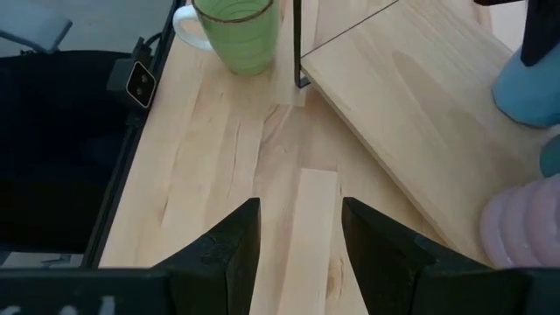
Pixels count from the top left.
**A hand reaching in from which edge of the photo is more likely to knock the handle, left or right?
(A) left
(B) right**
(A) left

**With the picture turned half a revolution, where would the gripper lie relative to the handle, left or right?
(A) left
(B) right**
(A) left

